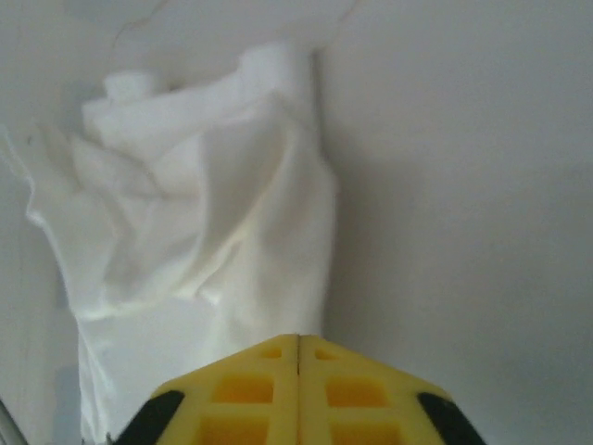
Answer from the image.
Q1. How far off is the spot at pixel 454,57 from whoever took this picture?
A1. approximately 11.3 cm

Q2. Which of the spot at pixel 565,286 or the spot at pixel 120,175 is the shorter distance from the camera?
A2. the spot at pixel 565,286

Q3. Distance of the spot at pixel 540,54 relative to the spot at pixel 329,59?
A3. approximately 7.1 cm

Q4. Find out if the spot at pixel 329,59 is farther than 7 cm from the camera
(yes/no)
A4. yes

Q5. Please tell me whether the spot at pixel 540,54 or the spot at pixel 375,276 is farther from the camera.
A5. the spot at pixel 375,276

Q6. From the viewpoint of this shot, is the spot at pixel 58,373 under 18 cm away? (yes/no)
A6. no

